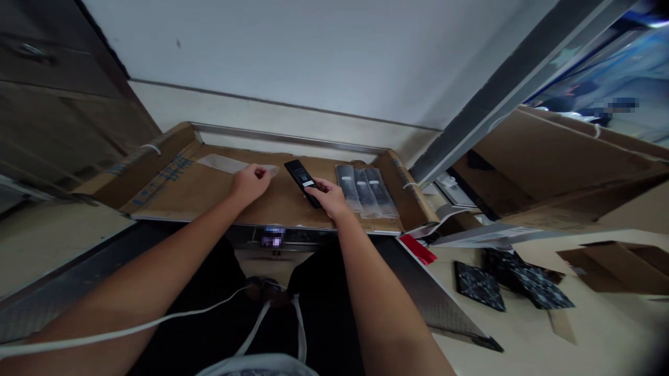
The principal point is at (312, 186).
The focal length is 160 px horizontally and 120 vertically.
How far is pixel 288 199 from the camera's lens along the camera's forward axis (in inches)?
17.16

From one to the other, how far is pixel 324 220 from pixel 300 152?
318mm

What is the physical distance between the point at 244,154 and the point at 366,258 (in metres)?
0.521

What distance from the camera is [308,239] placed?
63.8 cm

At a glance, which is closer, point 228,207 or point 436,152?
point 228,207

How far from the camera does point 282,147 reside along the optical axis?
0.537m

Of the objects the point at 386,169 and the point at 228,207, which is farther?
the point at 386,169

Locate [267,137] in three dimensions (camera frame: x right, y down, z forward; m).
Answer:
(-0.139, -0.199, 0.504)

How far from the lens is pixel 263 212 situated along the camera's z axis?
38.7 centimetres

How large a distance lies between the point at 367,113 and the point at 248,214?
1.515 ft

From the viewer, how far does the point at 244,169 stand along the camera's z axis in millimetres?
370

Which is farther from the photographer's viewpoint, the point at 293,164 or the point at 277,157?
the point at 277,157

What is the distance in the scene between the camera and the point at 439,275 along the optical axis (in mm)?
1031

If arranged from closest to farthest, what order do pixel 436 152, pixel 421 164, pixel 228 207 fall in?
1. pixel 228 207
2. pixel 436 152
3. pixel 421 164

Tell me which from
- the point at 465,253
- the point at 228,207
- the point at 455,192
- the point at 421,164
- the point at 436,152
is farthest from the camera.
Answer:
the point at 465,253

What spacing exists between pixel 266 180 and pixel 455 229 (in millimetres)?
1401

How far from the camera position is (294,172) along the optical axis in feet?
1.317

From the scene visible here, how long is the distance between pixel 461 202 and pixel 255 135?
66.0 centimetres

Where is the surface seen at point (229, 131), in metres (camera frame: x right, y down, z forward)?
(-0.245, -0.216, 0.484)

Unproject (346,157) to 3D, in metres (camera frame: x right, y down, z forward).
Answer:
(0.122, -0.140, 0.598)

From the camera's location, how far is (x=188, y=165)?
0.436m

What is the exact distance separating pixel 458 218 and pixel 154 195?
1.557m

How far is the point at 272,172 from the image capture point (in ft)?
1.393
